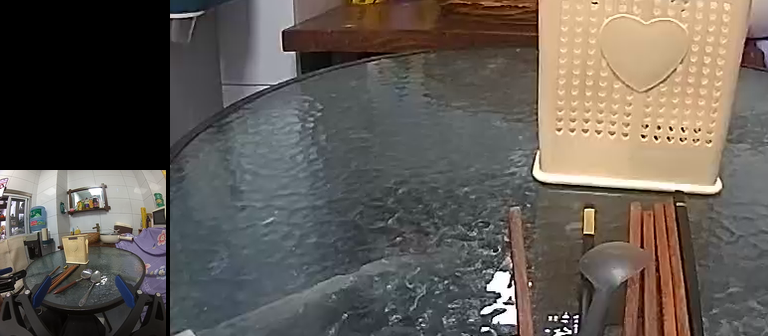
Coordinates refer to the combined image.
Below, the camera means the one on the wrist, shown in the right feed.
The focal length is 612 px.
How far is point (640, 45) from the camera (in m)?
0.381
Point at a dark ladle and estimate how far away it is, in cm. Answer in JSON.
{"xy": [596, 310], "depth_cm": 28.4}
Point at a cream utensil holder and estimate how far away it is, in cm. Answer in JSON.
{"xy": [640, 84], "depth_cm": 39.2}
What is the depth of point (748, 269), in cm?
33.0
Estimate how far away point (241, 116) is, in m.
0.544
